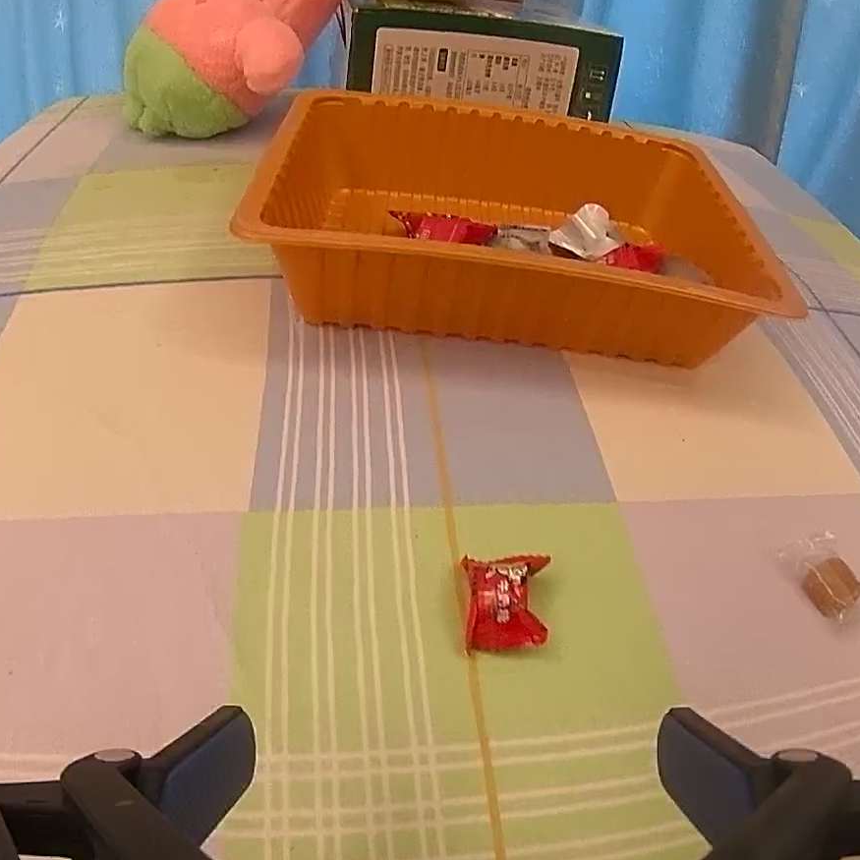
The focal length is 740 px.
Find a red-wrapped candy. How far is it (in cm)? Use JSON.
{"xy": [503, 602], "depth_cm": 23.6}
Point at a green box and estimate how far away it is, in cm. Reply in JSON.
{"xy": [482, 65], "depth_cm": 45.1}
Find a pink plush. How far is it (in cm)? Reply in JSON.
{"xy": [226, 46], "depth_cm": 44.6}
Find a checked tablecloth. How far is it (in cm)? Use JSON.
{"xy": [103, 430], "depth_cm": 28.5}
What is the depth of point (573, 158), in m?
0.437
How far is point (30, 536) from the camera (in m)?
0.244
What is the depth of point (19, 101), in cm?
79.6
